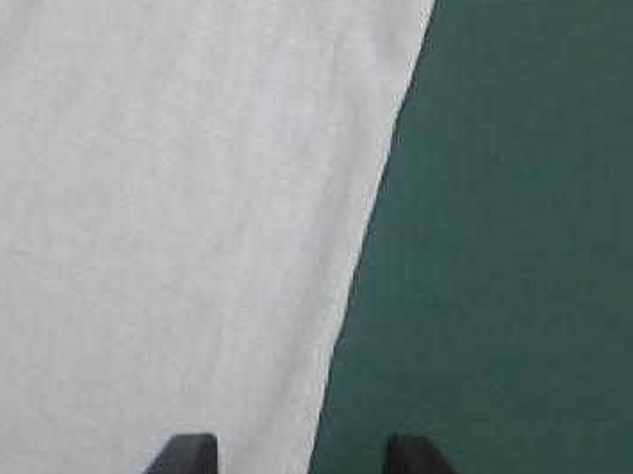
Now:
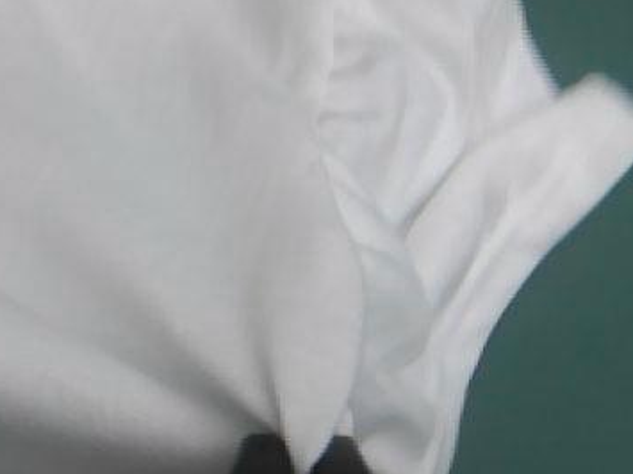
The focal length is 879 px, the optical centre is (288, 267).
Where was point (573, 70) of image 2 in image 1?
out of view
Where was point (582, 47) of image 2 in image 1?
out of view
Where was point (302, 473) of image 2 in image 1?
on the gripper
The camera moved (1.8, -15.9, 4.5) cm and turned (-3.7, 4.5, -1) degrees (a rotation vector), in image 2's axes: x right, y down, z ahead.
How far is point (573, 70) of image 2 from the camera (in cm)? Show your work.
Match in image 1: out of view, so can't triangulate
Depth ≈ 28.6 cm
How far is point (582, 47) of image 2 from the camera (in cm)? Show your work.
Match in image 1: out of view, so can't triangulate
Depth ≈ 28.7 cm
